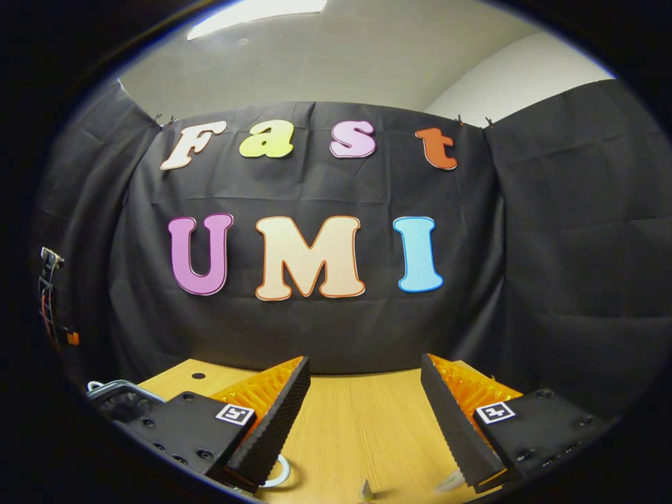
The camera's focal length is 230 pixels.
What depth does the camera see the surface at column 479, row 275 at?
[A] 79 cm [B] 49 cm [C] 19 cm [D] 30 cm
A
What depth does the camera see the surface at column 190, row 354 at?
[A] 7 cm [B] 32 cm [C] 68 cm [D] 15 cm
C
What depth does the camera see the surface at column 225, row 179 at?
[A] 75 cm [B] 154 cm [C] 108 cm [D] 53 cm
A
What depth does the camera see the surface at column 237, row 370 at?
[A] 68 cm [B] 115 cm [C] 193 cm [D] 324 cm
A
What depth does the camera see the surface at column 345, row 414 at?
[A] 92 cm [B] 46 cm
B
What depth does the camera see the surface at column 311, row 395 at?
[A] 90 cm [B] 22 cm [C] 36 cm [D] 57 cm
D
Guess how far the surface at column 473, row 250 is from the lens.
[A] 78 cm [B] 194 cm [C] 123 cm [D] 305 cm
A
